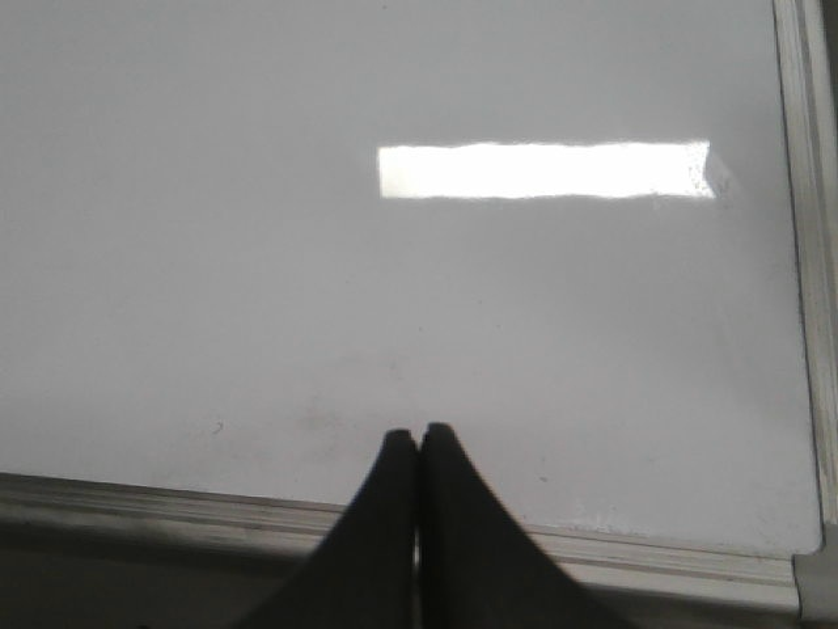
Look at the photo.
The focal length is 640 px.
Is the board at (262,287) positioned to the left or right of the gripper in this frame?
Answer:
left
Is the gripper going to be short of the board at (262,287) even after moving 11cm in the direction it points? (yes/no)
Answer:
yes
